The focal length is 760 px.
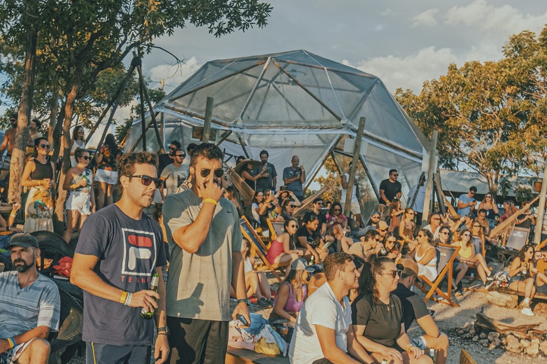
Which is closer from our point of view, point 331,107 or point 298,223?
point 298,223

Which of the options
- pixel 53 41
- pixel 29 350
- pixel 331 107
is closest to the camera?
pixel 29 350

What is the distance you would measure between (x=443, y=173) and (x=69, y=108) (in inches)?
908

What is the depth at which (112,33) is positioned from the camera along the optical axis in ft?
42.3

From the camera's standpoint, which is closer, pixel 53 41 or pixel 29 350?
pixel 29 350

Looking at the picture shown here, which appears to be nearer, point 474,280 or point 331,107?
point 474,280

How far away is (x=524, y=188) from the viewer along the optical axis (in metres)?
31.3

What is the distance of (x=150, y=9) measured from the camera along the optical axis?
12.6 metres

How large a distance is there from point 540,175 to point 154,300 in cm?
2844

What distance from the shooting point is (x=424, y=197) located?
19.8m

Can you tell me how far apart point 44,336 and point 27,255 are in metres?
0.55

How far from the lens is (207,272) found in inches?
168

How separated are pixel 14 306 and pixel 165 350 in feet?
4.90

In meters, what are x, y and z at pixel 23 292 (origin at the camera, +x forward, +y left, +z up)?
(5.00, 1.68, -0.74)

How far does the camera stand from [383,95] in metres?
22.6

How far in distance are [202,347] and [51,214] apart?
639 centimetres

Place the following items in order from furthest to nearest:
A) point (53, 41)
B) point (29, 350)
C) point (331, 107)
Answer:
point (331, 107) > point (53, 41) > point (29, 350)

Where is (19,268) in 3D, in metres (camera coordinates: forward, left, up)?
(4.98, 1.70, -0.58)

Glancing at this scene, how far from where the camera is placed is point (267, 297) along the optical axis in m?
10.2

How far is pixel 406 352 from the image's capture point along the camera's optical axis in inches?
237

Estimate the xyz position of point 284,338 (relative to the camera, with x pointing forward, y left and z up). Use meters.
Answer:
(7.28, -0.10, -1.52)

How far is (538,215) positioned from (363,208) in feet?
14.0

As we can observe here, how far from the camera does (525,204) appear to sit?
2069 cm
